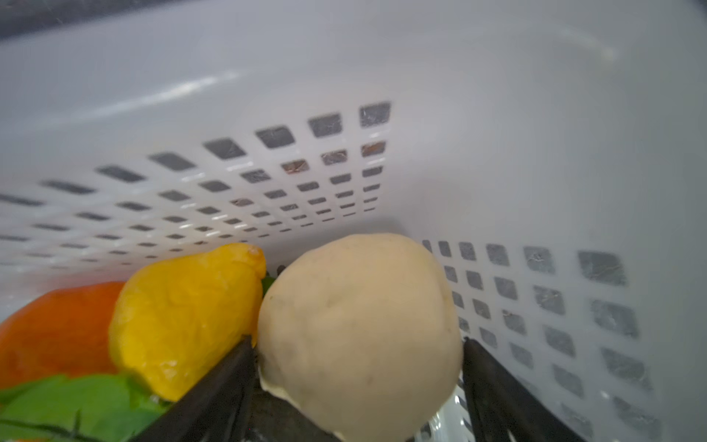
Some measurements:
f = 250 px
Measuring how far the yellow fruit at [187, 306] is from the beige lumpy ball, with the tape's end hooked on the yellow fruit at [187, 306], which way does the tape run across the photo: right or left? right
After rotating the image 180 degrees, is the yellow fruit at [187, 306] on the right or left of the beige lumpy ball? right
